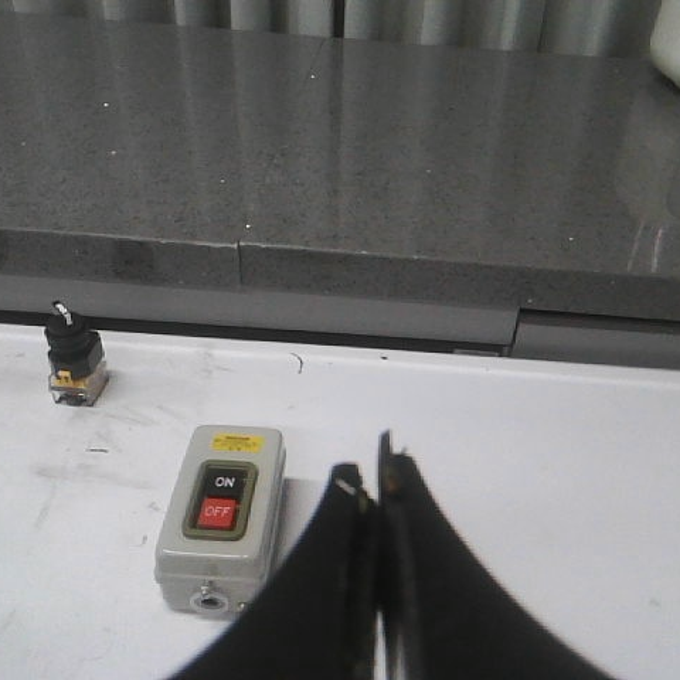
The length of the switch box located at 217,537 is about 10 centimetres.
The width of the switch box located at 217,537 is 6 centimetres.
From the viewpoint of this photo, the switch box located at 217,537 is 36 centimetres away.
